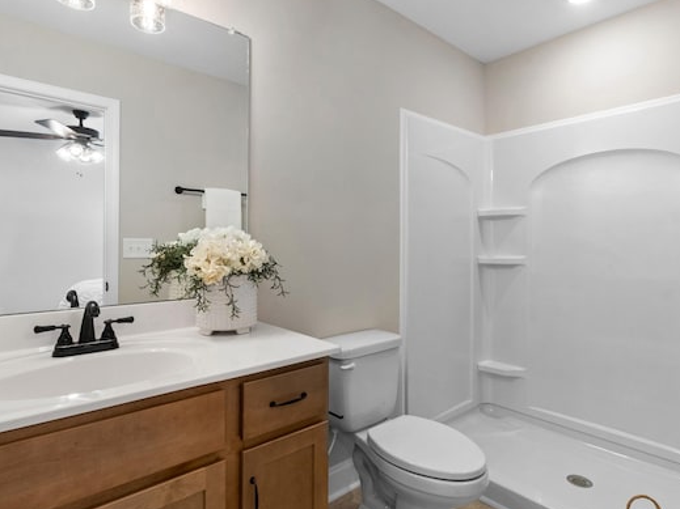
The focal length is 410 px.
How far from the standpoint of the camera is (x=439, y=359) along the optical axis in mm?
2504

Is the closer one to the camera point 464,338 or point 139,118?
point 139,118

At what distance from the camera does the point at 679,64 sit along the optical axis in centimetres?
203

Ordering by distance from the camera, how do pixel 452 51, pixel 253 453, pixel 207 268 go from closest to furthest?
pixel 253 453 < pixel 207 268 < pixel 452 51

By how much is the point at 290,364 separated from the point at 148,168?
0.88 m

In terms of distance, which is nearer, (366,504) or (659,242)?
(366,504)

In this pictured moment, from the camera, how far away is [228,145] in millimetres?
1627

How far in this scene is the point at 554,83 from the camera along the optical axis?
2.50m

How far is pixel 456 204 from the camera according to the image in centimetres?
260

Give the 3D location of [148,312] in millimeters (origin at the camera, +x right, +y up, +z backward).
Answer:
(-667, -202, -1447)

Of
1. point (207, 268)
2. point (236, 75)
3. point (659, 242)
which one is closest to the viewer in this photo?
point (207, 268)

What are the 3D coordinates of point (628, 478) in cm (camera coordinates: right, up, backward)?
(146, -113, -202)

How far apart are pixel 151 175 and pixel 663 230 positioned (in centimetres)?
245

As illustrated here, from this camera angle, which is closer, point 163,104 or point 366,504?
point 163,104

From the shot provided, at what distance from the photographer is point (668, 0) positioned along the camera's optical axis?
6.75 feet

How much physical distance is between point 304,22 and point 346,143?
566 millimetres

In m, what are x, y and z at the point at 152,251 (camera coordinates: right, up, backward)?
(-0.66, 0.01, -1.46)

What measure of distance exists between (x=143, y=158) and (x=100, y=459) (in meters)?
0.99

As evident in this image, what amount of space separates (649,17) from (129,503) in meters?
3.05

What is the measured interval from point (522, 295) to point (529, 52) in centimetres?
160

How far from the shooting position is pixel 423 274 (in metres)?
2.40

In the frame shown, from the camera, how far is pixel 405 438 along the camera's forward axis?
163 cm

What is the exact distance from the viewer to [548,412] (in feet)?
8.24
